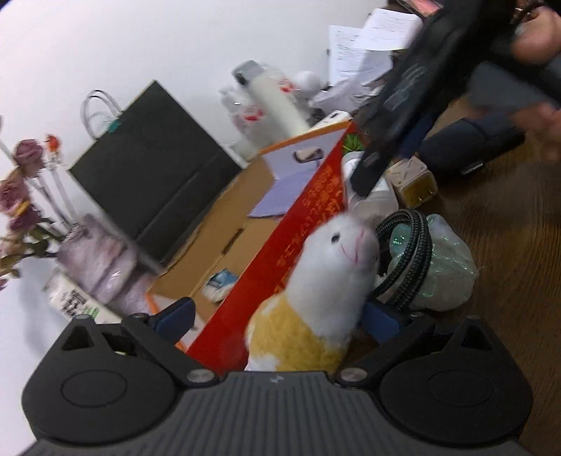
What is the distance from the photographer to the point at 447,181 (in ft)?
0.715

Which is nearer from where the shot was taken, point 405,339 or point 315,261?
point 405,339

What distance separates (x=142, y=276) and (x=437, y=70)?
21.21 inches

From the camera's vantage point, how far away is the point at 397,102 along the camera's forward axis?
0.111 metres

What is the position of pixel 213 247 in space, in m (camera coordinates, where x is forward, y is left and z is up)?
(0.444, 0.112, -0.021)

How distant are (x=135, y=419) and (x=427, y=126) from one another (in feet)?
0.553

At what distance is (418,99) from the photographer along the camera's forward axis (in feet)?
0.336

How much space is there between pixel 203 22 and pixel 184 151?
0.405 meters

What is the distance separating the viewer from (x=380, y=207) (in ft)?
0.624

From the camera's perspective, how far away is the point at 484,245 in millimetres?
153

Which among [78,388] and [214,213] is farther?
[214,213]

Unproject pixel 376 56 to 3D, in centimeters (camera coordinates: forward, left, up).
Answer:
(58.9, -28.3, 51.8)

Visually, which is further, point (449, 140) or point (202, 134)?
point (202, 134)

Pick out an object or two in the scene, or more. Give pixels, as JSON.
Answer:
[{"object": "coiled black cable", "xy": [410, 260]}, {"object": "open cardboard box", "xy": [309, 225]}]

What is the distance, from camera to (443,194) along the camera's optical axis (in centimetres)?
21.2

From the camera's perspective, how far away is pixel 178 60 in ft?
1.651

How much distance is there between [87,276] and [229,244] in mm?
284

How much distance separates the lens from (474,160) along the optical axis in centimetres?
19.4
